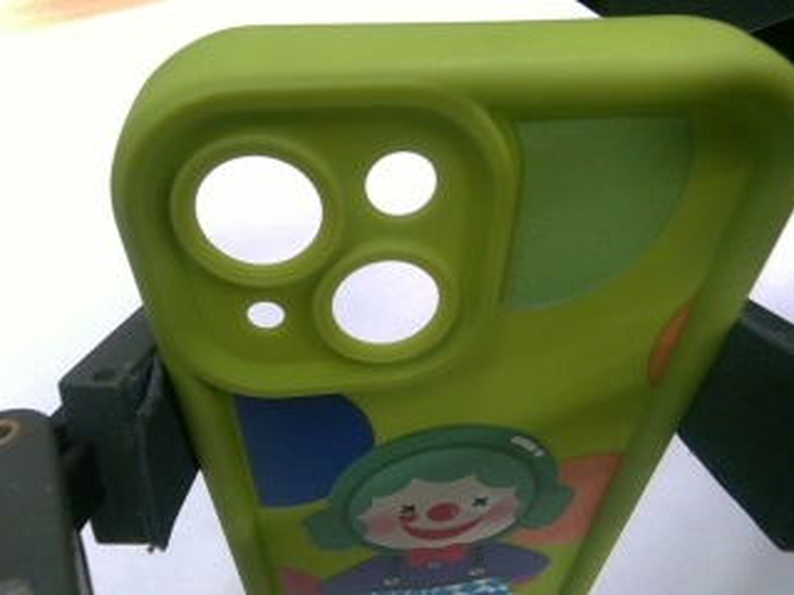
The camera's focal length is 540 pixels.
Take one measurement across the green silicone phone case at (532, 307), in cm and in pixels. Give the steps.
Physical size ≈ 7.0 cm
Opposite edges: (150, 317), (741, 302)
Size in pixels = sqrt((741 - 150)^2 + (317 - 302)^2) = 591 px
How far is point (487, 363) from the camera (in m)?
0.07
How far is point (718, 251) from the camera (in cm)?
6.1
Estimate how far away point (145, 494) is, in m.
0.07
